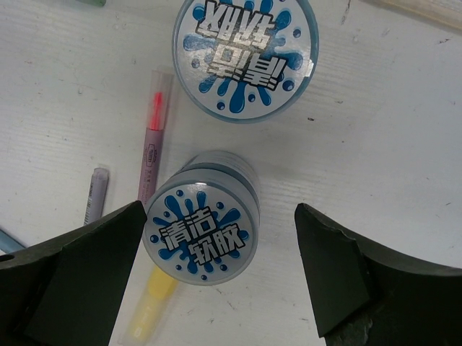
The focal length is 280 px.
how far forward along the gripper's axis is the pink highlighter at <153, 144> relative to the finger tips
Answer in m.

0.067 m

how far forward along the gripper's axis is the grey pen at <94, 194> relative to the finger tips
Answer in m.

0.049 m

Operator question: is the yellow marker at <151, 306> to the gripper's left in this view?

yes

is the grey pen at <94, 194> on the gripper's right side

no

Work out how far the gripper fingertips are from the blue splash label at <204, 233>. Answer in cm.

1.5 cm

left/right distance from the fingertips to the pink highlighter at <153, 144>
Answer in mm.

left by 51 mm

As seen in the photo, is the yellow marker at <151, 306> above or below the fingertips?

below

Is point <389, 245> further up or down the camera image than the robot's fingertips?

down

